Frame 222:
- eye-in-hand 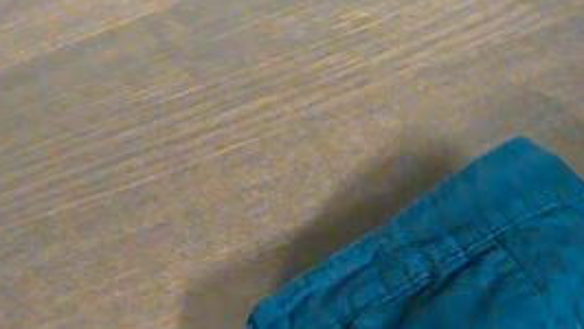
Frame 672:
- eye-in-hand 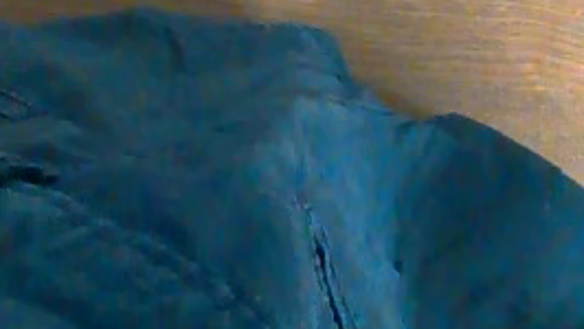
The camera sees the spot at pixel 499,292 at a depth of 0.430 m.
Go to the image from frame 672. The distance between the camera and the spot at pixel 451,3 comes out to 0.450 m.
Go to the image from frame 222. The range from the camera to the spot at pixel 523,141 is 0.353 m.
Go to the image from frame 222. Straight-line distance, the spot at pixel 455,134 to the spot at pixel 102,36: 0.216 m.
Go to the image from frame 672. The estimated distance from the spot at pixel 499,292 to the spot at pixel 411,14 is 0.177 m.
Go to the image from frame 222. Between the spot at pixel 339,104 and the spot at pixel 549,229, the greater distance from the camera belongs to the spot at pixel 339,104.
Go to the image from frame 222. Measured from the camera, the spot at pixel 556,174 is 0.340 m away.
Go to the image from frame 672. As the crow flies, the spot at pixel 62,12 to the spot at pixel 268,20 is 0.114 m.
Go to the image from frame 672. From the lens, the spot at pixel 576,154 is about 0.467 m away.
